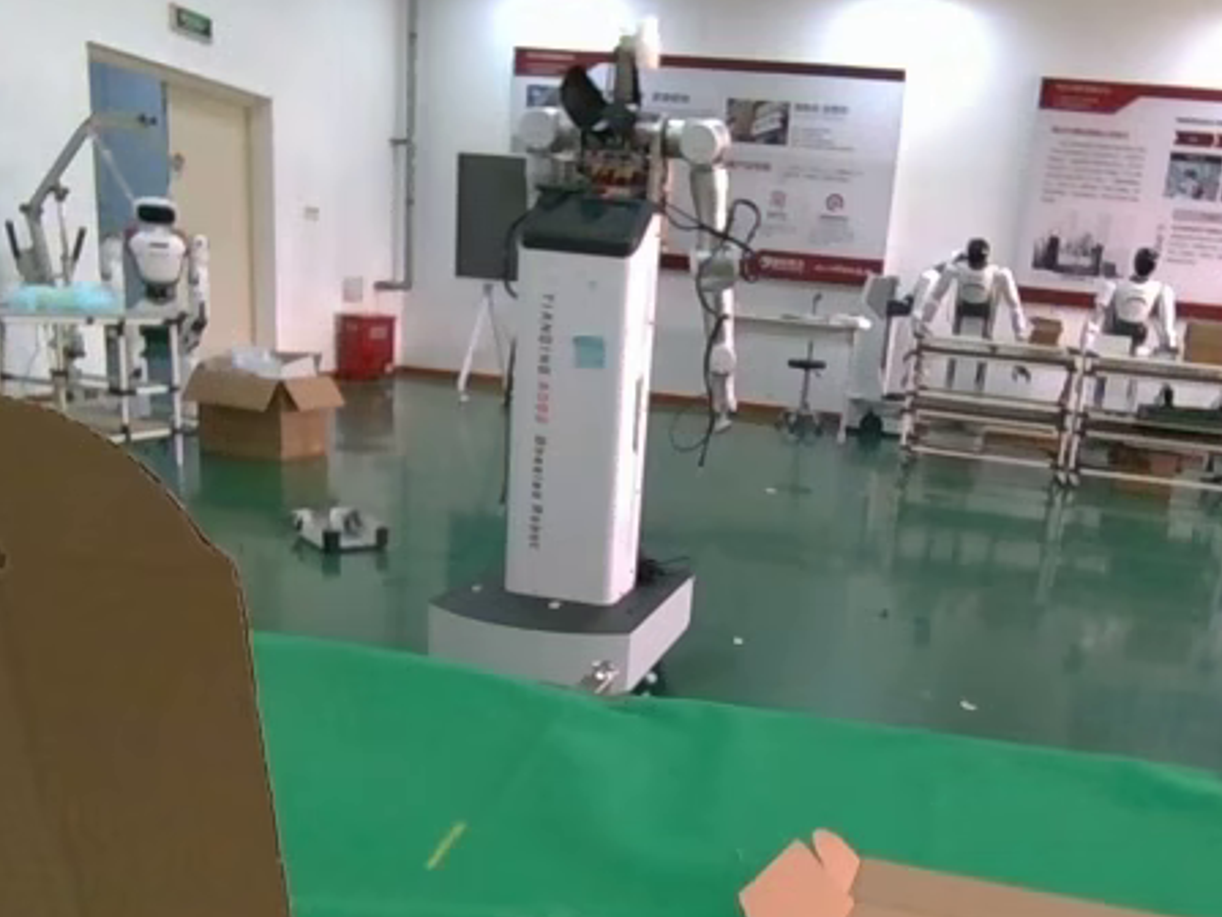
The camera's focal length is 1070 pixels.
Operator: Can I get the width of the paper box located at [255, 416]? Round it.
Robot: 0.4 metres
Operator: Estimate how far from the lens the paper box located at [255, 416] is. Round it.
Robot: 4.7 metres
